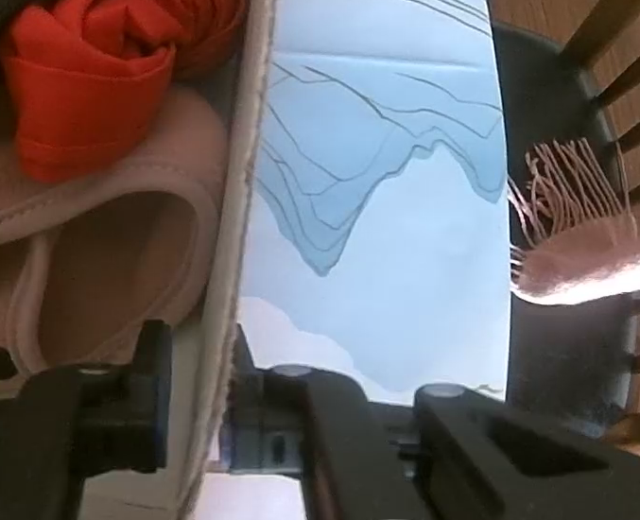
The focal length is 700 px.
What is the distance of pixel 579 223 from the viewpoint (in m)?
0.586

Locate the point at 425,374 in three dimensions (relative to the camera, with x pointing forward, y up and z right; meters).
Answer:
(0.224, -0.037, 0.035)

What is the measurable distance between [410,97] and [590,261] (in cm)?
32.8

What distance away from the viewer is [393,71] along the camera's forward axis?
252 mm

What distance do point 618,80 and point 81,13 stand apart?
604 mm

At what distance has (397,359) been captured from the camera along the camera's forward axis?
8.80 inches

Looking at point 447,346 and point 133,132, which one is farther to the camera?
point 447,346

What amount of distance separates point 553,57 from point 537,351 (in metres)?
0.292

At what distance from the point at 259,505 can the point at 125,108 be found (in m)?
0.120

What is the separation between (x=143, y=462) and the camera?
9.0cm

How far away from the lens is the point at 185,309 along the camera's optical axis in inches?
6.80

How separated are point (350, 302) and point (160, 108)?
0.308 feet

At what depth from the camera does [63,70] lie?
0.138m

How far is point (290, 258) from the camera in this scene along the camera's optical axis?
0.741 ft

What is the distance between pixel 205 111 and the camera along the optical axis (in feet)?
0.556

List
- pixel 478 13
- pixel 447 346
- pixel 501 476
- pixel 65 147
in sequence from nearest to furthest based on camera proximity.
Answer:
pixel 501 476
pixel 65 147
pixel 447 346
pixel 478 13

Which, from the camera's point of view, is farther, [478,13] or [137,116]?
[478,13]

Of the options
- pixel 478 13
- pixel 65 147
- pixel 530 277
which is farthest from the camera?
pixel 530 277

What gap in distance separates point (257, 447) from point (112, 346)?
0.097 metres

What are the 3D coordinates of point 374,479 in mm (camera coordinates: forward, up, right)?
(70, -22, 6)

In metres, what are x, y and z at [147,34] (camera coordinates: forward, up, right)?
(0.152, 0.052, -0.039)

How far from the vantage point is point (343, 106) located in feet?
0.800

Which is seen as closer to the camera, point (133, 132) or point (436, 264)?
point (133, 132)
